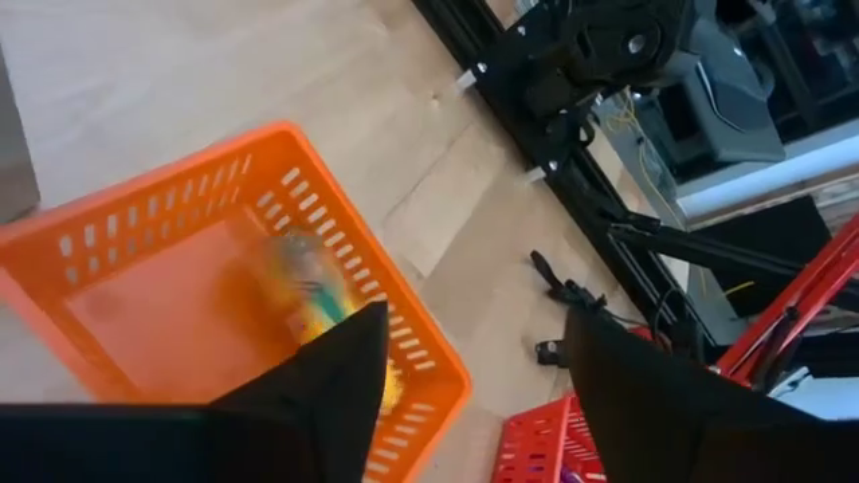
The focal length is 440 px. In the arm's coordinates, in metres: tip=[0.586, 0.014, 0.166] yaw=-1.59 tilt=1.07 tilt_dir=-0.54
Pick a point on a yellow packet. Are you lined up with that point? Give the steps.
Yellow packet: at (312, 287)
Where the gripper would land if lowered vertically: (230, 406)
Error right in the picture ≈ 0.014 m
Error up in the picture ≈ 0.055 m
Picture right, in the arm's axes = (cos(yaw), sin(yaw)) = (cos(-1.59), sin(-1.59)) = (-0.019, -1.000)
Picture up, in the arm's axes = (-sin(yaw), cos(yaw)) = (1.000, -0.019)
Move = error right * picture right + error up * picture up = 0.014 * (-0.019, -1.000) + 0.055 * (1.000, -0.019) = (0.055, -0.015) m
New position = tip + move = (0.586, 0.014) + (0.055, -0.015) = (0.641, -0.001) m
Length of the move = sqrt(0.055^2 + (-0.015)^2) = 0.057 m
Lined up (within 0.02 m)? 0.057 >= 0.02, so no
